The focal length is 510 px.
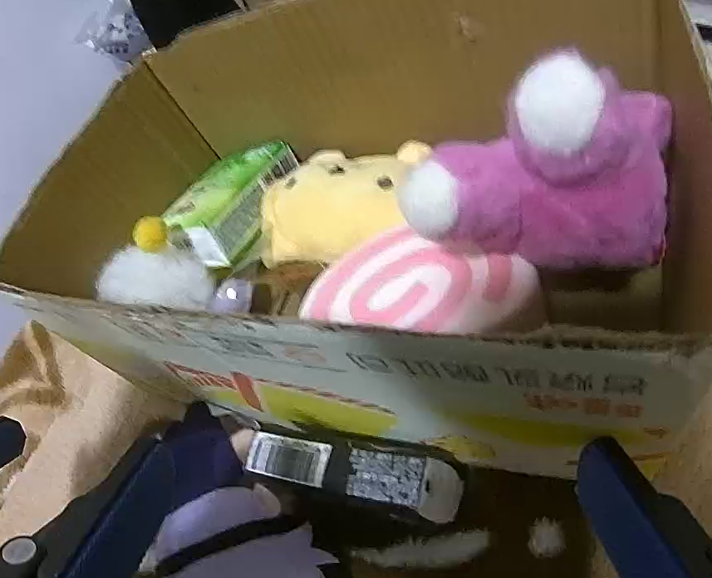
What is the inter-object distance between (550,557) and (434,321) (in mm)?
94

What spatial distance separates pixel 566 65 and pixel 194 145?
225 millimetres

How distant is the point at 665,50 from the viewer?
134 mm

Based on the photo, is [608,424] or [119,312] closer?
[608,424]

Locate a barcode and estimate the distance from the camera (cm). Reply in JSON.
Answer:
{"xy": [290, 461], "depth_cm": 15.8}

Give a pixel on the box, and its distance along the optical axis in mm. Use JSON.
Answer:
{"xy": [462, 388], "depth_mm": 98}

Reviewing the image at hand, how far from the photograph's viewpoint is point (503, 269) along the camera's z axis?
0.143m

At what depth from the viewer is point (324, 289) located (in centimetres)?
16.5

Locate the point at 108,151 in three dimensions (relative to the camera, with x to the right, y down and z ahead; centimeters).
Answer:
(-12.1, -6.7, 22.3)

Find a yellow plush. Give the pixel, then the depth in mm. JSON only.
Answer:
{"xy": [329, 205], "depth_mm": 207}

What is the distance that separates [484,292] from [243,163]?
0.524 feet

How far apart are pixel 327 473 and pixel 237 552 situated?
0.138ft

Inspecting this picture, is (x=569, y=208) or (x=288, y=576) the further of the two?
(x=288, y=576)

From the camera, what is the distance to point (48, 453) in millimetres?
277

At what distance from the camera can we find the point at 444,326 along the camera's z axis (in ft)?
0.467

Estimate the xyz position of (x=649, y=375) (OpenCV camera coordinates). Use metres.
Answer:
(0.047, 0.014, 0.072)

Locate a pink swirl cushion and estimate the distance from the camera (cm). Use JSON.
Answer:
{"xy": [420, 288], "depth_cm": 15.1}

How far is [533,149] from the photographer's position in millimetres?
105

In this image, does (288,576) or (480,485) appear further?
(480,485)

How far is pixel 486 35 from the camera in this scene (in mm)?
174

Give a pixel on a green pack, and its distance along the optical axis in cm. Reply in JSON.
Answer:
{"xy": [229, 201], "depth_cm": 23.1}

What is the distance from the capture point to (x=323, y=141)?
0.253 m

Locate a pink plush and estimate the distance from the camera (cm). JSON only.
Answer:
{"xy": [562, 180], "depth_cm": 11.1}
